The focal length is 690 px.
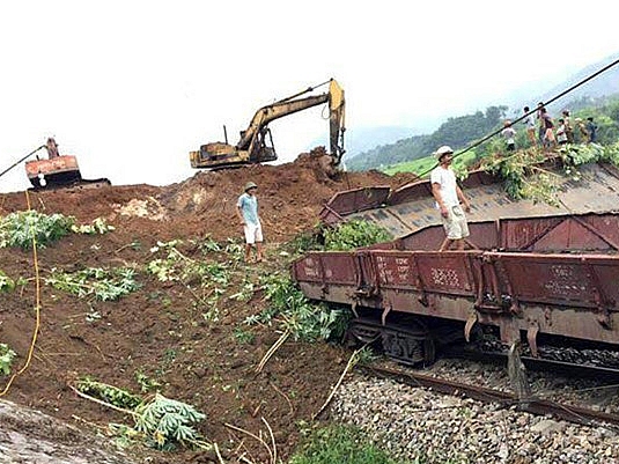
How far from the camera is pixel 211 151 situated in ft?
70.2

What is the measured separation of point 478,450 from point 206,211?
44.7ft

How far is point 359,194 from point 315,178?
8048mm

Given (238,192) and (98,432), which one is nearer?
(98,432)

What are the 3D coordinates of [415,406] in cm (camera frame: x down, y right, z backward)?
(191, 117, -754)

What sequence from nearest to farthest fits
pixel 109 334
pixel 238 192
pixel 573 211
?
1. pixel 109 334
2. pixel 573 211
3. pixel 238 192

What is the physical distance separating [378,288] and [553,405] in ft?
9.39

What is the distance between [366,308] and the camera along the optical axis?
31.7ft

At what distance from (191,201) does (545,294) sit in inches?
577

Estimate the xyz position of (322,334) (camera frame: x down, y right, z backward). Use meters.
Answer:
(1.50, 0.19, -10.12)

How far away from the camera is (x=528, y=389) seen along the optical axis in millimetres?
6515

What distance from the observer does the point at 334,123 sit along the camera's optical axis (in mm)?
19906

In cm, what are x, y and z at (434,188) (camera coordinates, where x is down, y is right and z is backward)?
(-52, 149, -819)

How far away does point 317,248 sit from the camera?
12.6m

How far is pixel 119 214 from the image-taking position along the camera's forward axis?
18.2 m

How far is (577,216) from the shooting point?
8.74 m

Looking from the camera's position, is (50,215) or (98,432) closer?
(98,432)

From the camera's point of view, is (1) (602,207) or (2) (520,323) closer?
(2) (520,323)

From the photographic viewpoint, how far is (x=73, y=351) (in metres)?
9.91

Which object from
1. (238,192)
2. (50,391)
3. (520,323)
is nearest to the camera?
(520,323)

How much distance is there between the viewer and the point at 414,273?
25.7ft

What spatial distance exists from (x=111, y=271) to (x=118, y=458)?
7.02 meters

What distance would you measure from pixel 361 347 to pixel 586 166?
9499 mm
